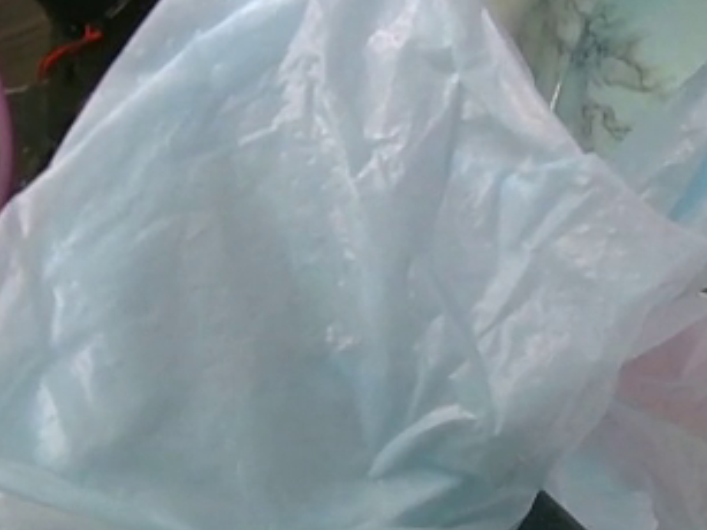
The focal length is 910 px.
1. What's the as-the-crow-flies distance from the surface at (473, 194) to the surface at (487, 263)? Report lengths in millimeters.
10 mm
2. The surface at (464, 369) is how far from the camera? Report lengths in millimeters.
93 mm
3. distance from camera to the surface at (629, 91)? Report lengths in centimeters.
43 cm
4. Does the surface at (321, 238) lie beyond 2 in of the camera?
Yes
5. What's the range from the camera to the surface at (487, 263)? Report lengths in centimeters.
10 cm
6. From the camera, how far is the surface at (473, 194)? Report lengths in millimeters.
104 mm
